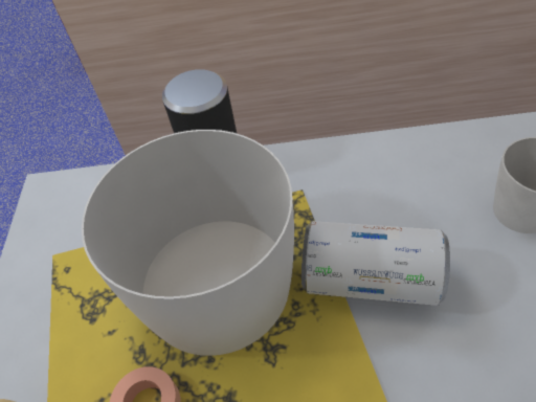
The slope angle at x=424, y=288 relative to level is 66 deg.
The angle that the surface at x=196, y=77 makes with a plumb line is 90 deg.
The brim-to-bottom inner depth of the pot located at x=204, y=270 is 12.2 cm.
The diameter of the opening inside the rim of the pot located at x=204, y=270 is 16.1 cm.
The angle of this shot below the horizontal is 51 deg.
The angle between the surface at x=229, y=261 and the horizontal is 0 deg.
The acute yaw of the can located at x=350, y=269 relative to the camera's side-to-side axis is 9 deg.
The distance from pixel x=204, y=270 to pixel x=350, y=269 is 15.0 cm.
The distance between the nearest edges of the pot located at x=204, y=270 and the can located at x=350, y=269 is 0.8 cm.
